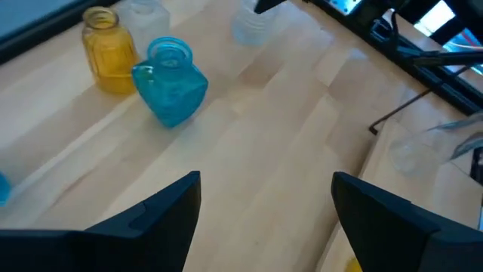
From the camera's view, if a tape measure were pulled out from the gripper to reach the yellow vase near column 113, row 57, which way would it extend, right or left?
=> Left
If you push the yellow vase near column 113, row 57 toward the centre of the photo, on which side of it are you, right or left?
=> Left
